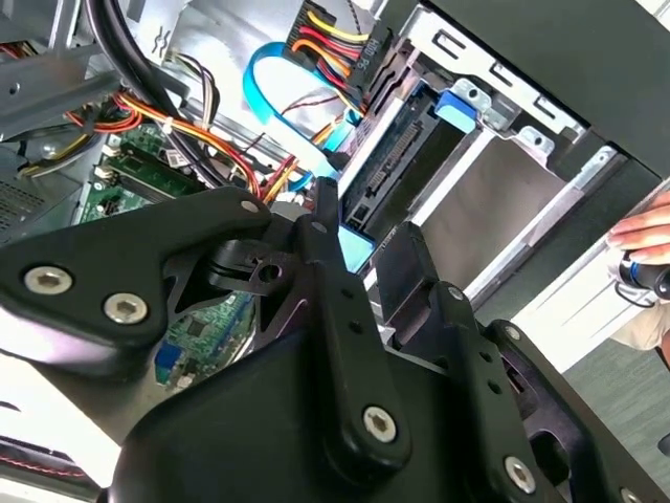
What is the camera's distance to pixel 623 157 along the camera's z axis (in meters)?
0.163

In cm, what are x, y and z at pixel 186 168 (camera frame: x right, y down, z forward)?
(-11.4, -6.3, 32.0)

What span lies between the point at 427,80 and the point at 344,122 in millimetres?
80

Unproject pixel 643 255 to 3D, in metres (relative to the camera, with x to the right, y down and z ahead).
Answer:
(0.266, 0.005, 0.352)

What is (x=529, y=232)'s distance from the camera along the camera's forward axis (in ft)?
0.606

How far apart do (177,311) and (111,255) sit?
0.113ft

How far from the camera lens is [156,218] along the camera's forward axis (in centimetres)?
8.9

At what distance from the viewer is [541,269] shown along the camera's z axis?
18.8 cm

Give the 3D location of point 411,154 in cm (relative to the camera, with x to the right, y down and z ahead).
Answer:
(3.4, -4.2, 18.2)

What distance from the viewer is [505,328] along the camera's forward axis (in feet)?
0.399

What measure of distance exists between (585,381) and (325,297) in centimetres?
203.5

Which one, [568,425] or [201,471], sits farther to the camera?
[568,425]

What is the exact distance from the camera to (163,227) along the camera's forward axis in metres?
0.087

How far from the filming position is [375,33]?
0.140 m

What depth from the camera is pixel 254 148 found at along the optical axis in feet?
1.103

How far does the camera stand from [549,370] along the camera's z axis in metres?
0.109

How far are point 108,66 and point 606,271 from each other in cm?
45.5

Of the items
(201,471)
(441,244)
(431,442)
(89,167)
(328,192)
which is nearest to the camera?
(201,471)

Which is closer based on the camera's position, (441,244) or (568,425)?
(568,425)

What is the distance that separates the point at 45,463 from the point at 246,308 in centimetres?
18.7

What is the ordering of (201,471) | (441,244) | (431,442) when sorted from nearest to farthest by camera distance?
(201,471) < (431,442) < (441,244)

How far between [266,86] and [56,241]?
27.0cm

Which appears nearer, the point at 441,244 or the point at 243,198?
the point at 243,198
